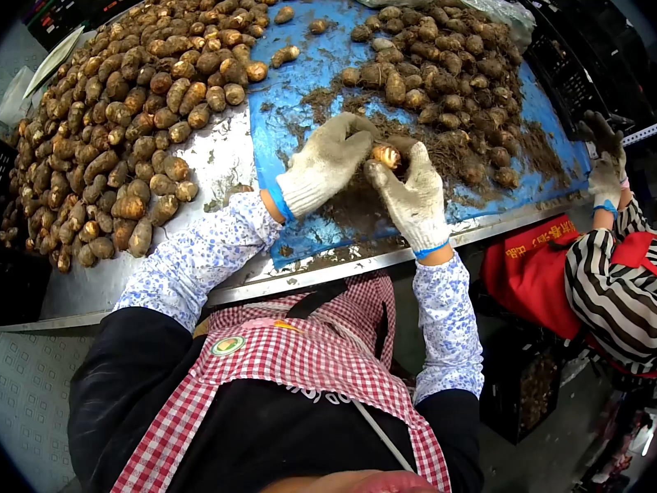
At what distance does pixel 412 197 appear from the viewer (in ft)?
0.864

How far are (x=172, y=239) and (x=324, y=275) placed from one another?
0.211 meters

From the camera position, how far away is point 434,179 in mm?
256

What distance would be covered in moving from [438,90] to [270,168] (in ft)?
1.093

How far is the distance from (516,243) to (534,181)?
0.263 metres

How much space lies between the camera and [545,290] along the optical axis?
17.67 inches

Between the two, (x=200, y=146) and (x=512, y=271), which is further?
(x=512, y=271)

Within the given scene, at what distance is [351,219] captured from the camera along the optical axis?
0.390m

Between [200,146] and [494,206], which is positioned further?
[494,206]

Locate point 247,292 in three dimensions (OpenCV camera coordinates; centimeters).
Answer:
(-11.8, 6.8, 35.3)

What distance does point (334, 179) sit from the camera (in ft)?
0.846

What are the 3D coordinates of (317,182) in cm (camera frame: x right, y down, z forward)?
(-1.1, -6.6, 25.5)

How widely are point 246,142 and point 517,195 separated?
566 millimetres

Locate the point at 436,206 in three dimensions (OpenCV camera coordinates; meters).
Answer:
(0.121, -0.045, 0.265)

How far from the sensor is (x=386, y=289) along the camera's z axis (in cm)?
62.5

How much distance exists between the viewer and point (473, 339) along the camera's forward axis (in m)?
0.294

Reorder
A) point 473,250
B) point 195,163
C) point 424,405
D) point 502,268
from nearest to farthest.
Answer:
1. point 424,405
2. point 195,163
3. point 502,268
4. point 473,250

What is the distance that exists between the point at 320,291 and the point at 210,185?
0.903ft

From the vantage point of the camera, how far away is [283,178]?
0.265m

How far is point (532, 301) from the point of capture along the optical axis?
47.9 cm

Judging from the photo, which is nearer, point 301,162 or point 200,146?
point 301,162

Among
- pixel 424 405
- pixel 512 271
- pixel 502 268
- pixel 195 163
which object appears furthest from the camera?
pixel 502 268

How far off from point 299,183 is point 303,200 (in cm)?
1.8
